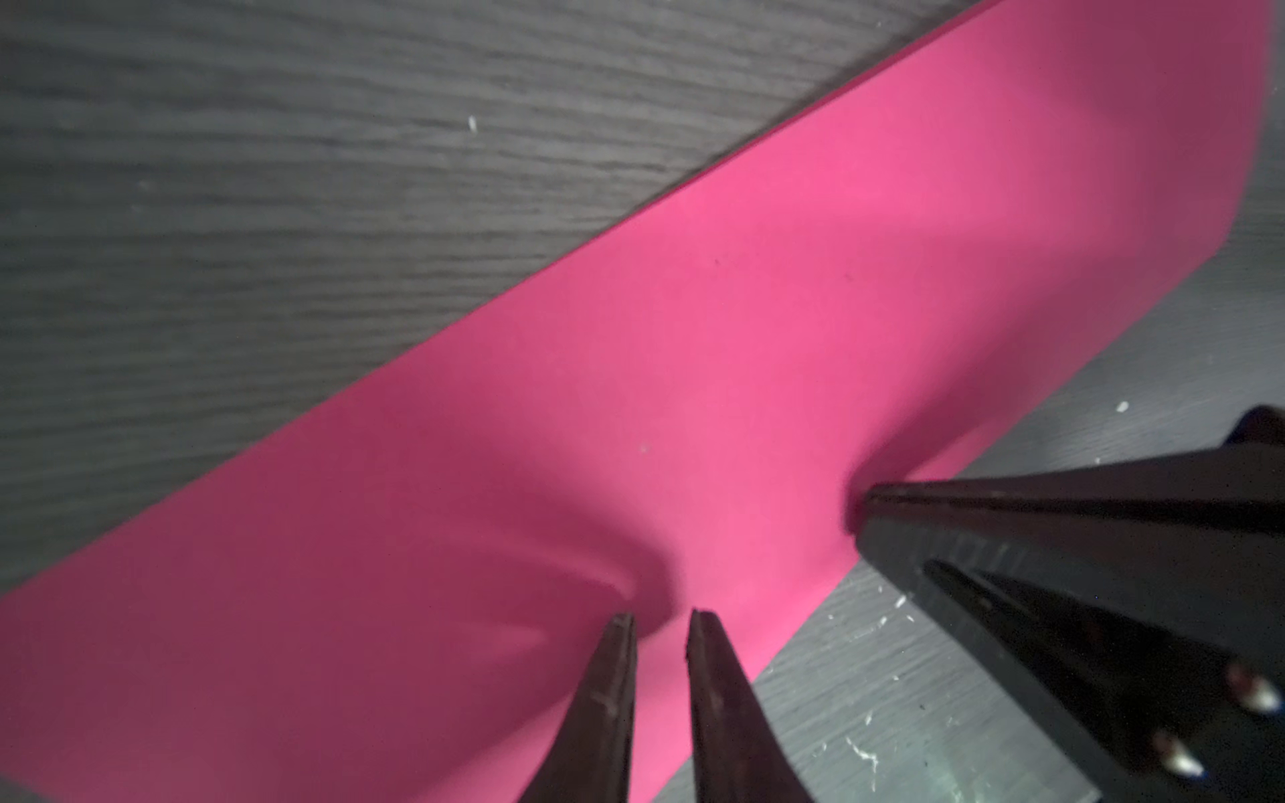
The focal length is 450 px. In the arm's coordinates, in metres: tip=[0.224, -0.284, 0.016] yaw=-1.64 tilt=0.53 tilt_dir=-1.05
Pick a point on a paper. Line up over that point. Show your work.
Paper: pixel (696, 334)
Spot straight below the gripper: (651, 638)
Gap right in the picture ≈ 0.008 m
Gap up in the picture ≈ 0.061 m
Picture right, in the arm's axes = (cos(yaw), sin(yaw)) = (cos(-1.64), sin(-1.64)) = (-0.069, -0.998)
Picture up, in the arm's axes = (-sin(yaw), cos(yaw)) = (0.998, -0.069)
Move = gap right × picture right + gap up × picture up = 0.008 × (-0.069, -0.998) + 0.061 × (0.998, -0.069) = (0.060, -0.012) m
Target = tip + move = (0.224, -0.284) + (0.060, -0.012) = (0.284, -0.296) m
Distance to move = √(0.060² + (-0.012)²) = 0.061 m
Lined up before moving (within 0.02 m)? 0.061 ≥ 0.02, so no
